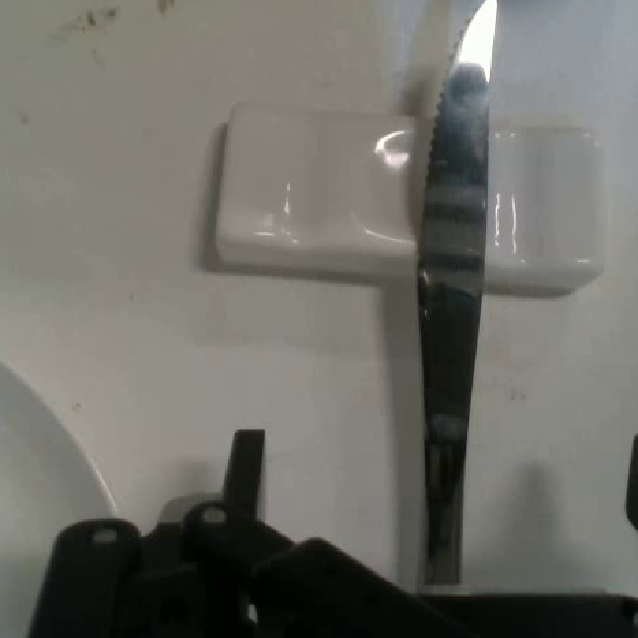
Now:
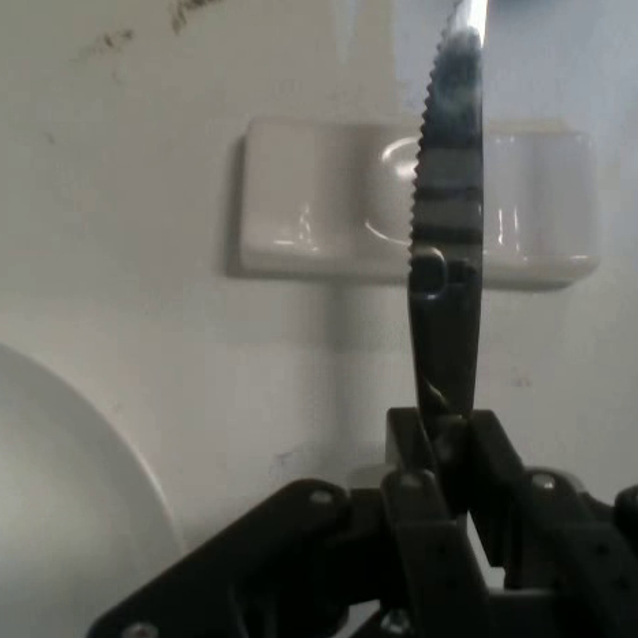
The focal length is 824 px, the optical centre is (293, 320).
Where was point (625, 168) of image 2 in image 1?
[634, 170]
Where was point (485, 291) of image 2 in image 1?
[481, 296]
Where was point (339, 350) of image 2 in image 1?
[322, 353]
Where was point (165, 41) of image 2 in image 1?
[150, 21]
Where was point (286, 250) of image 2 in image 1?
[266, 243]
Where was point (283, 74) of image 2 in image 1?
[273, 59]
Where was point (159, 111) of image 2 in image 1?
[140, 94]
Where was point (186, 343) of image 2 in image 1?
[159, 340]
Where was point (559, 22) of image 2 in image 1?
[568, 14]
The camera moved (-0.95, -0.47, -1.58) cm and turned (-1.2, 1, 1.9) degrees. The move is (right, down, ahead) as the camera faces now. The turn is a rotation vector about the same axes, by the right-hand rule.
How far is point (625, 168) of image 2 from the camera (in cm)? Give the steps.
Match in image 1: (634, 170)
Lens distortion: small
With the camera's turn undone = (634, 170) rotated by (1.2, -1, -1.9) degrees = (613, 142)
Parallax in y = 142 − 168 = -26 px
Pixels from centre = 142 − 320 = -178 px
Depth = (focal length × move down − pixels from centre × move ahead) / parallax = (824 × (-0.47) − (-178) × (-1.58)) / (-26) = (-387.28 − 281.24) / (-26) = -668.52 / (-26) = 25.7 cm
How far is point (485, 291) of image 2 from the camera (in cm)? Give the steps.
Match in image 1: (481, 296)
Lens distortion: small
With the camera's turn undone = (481, 296) rotated by (1.2, -1, -1.9) degrees = (465, 273)
Parallax in x = 465 − 485 = -20 px
Pixels from centre = 465 − 293 = 172 px
Depth = (focal length × move right − pixels from centre × move ahead) / parallax = (824 × (-0.95) − 172 × (-1.58)) / (-20) = (-782.8 − (-271.76)) / (-20) = -511.04 / (-20) = 25.6 cm
